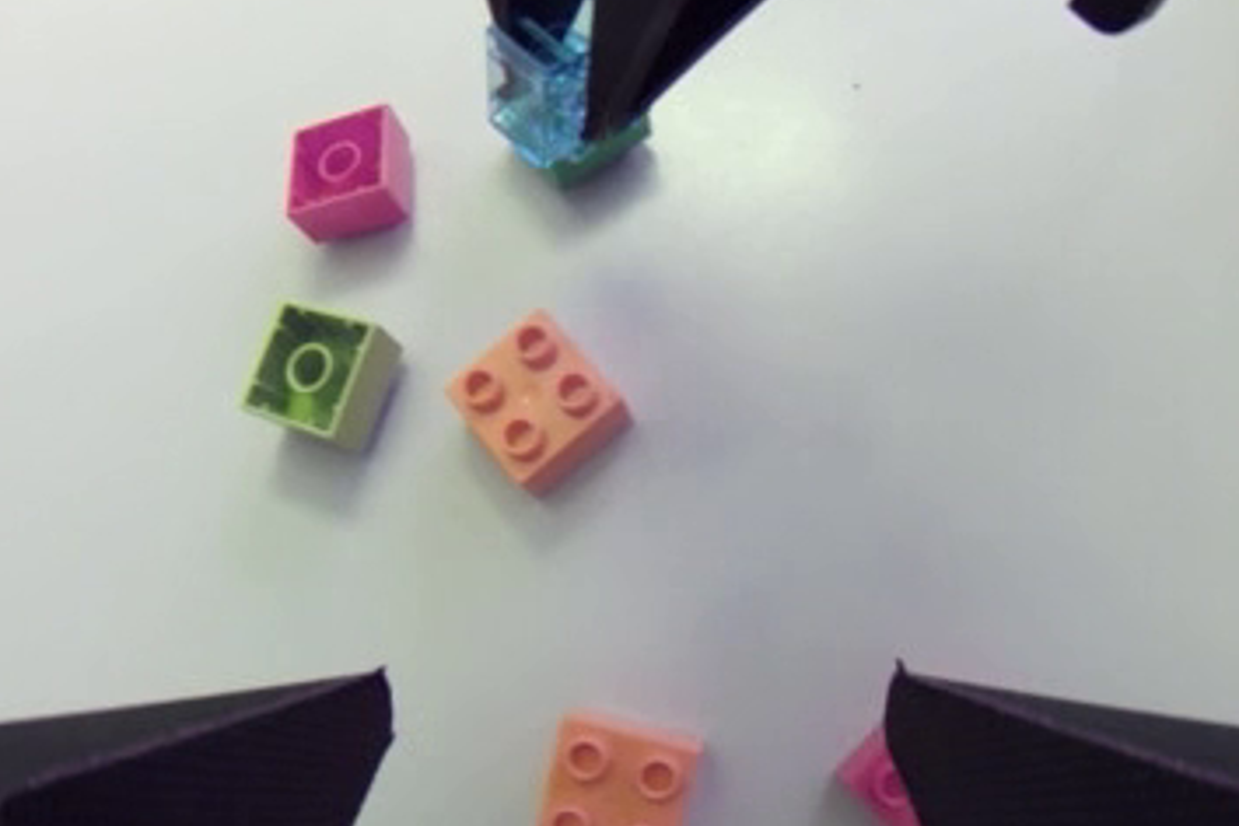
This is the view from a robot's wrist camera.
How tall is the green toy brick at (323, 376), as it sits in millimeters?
22 mm
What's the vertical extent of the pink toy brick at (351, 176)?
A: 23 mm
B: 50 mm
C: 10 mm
A
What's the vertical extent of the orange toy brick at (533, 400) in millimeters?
23 mm
